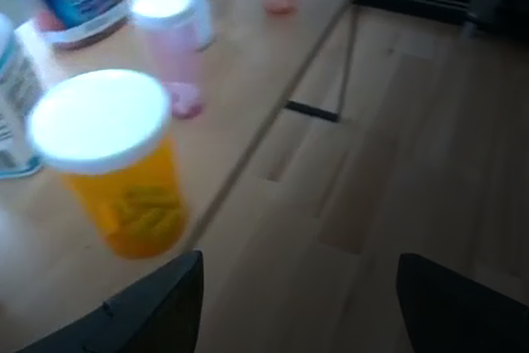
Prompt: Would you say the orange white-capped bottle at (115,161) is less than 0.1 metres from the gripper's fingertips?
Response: yes

